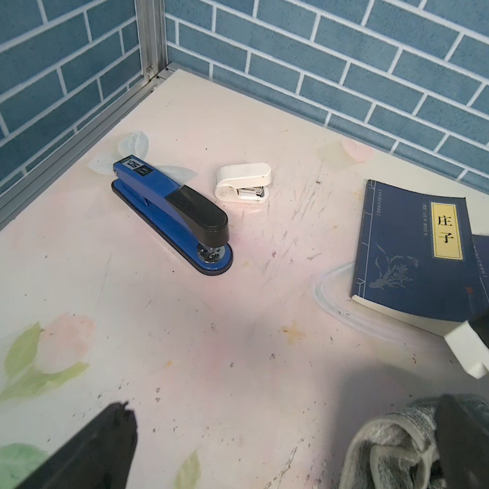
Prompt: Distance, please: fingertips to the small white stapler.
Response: 28.6 cm

